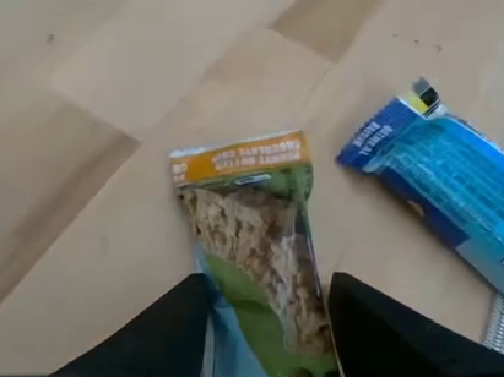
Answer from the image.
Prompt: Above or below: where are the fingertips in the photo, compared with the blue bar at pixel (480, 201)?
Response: Below

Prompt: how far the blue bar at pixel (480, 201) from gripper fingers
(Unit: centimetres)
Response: About 6.7 cm

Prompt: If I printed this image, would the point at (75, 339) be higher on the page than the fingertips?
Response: No

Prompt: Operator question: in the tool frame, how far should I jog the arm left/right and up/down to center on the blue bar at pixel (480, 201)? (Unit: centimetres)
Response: Right 6.2 cm and up 2.1 cm

